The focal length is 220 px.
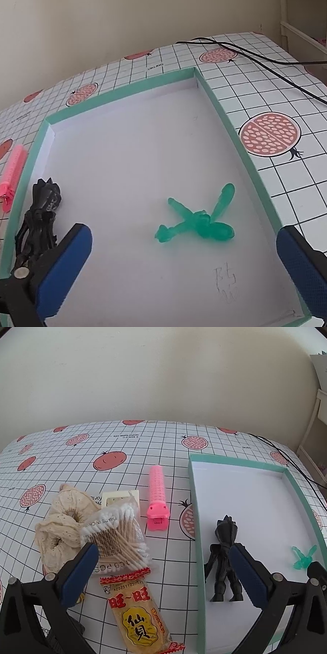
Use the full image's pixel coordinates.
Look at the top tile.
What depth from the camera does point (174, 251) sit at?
15.1 centimetres

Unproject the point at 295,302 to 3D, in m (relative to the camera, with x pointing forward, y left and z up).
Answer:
(0.101, -0.080, -0.088)

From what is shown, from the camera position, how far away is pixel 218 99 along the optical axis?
25.7cm

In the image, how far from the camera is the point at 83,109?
288 mm

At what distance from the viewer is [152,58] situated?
39.5 cm

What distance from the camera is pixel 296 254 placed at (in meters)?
0.074

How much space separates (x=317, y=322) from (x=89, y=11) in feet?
1.977

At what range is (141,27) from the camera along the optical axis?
43.7 cm

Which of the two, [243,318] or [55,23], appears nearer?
[243,318]

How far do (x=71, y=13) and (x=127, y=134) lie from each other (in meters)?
0.384

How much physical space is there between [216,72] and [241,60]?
0.188 ft

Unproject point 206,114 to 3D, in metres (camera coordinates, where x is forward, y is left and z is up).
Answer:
(0.237, -0.047, 0.054)

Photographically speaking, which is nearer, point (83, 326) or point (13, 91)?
point (83, 326)

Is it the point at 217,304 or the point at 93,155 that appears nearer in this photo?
the point at 217,304

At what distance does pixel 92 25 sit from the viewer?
16.71 inches

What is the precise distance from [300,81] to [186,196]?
22.1cm

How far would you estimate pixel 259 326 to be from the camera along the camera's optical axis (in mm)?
100
